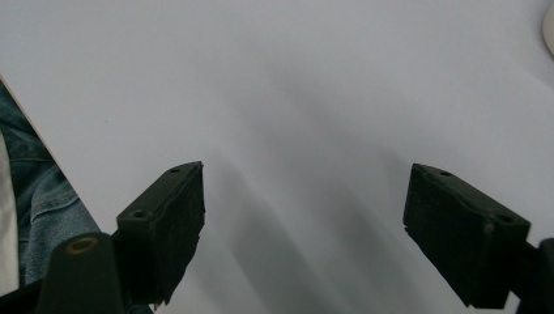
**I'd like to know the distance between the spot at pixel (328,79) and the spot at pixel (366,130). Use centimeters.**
3.3 centimeters

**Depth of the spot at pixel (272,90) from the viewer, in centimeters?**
14.5 centimeters

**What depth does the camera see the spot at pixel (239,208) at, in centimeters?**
13.1 centimeters

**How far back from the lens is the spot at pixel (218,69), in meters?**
0.150 meters

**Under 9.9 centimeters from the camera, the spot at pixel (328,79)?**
nope

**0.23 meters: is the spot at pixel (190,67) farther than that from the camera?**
nope

